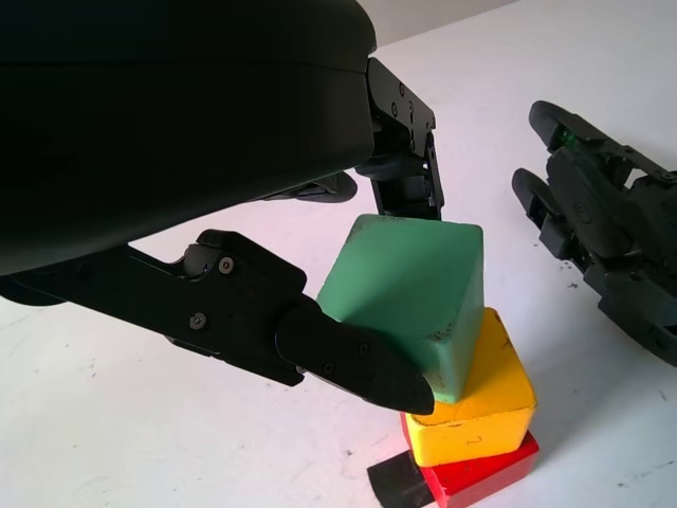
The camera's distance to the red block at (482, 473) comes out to 19 centimetres.
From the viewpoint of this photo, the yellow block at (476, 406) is 16 centimetres away.
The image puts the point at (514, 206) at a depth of 32 centimetres.
